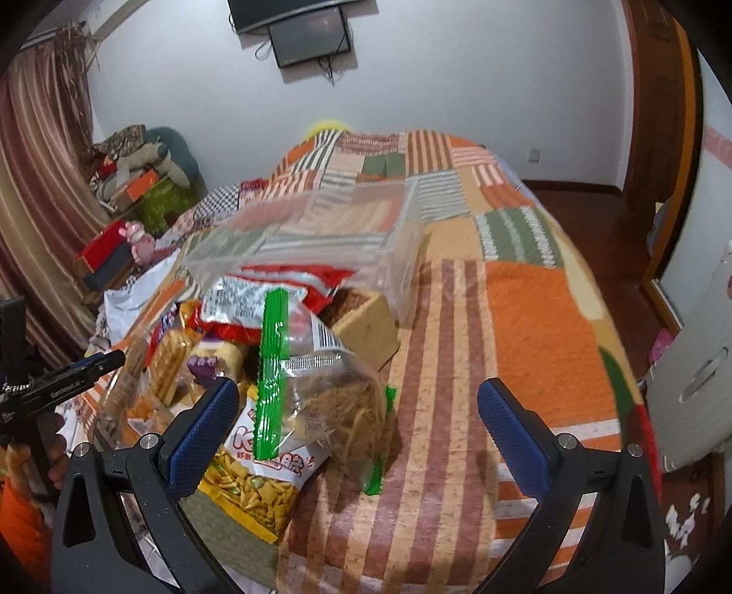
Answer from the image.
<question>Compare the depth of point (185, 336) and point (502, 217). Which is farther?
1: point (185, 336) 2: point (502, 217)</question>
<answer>2</answer>
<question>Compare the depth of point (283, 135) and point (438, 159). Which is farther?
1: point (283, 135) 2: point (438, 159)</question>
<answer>1</answer>
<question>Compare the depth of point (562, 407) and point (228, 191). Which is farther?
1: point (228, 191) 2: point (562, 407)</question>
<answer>1</answer>
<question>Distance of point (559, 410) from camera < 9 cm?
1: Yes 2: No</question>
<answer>2</answer>
